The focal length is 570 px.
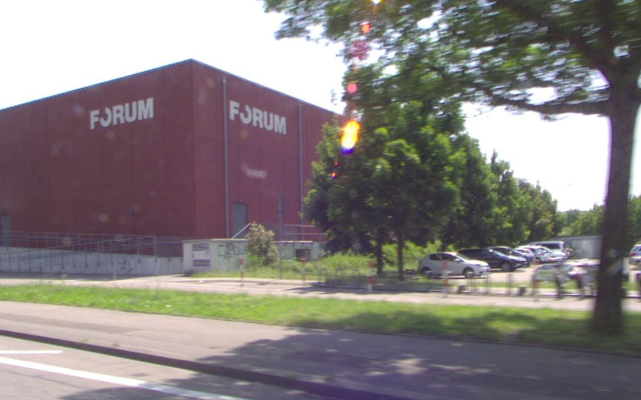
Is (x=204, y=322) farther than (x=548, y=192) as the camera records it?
No

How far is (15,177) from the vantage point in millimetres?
43537

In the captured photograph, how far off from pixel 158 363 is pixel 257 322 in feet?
10.5

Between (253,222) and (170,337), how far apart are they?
92.2ft

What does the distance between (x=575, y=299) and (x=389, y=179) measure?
836cm

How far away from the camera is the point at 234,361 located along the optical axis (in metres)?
7.78

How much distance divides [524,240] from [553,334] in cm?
4445

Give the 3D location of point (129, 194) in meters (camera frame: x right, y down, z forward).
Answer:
(-12.28, -0.35, 36.44)

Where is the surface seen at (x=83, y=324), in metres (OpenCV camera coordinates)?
(-5.11, 2.57, 11.90)

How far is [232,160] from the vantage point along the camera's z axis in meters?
36.4

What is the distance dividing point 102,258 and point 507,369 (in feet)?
107

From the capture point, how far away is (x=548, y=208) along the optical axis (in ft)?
213

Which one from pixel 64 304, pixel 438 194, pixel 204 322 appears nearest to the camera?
pixel 204 322

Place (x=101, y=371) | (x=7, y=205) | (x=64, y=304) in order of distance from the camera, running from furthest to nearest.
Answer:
(x=7, y=205) > (x=64, y=304) > (x=101, y=371)

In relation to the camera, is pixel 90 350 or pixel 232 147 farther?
pixel 232 147

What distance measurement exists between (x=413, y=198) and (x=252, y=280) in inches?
299

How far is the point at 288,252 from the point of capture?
36.4 meters

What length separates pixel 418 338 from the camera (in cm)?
911

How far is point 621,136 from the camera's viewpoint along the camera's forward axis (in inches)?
328

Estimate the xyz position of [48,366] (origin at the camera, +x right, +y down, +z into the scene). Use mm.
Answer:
(-3973, 2330, 7962)

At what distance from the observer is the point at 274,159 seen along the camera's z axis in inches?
1587

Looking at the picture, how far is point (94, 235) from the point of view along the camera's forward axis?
3820cm

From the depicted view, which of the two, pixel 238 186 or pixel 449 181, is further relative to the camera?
pixel 238 186
